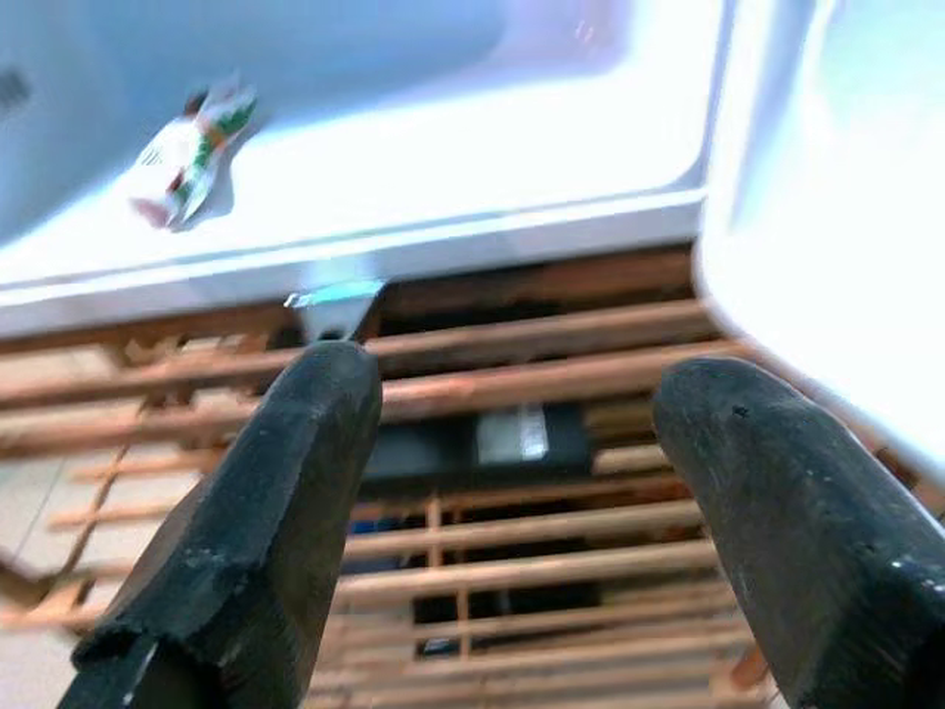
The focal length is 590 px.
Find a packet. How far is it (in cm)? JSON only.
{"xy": [188, 148], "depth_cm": 31.1}
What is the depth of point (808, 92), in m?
0.129
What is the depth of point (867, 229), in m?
0.145
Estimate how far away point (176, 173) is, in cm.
29.4
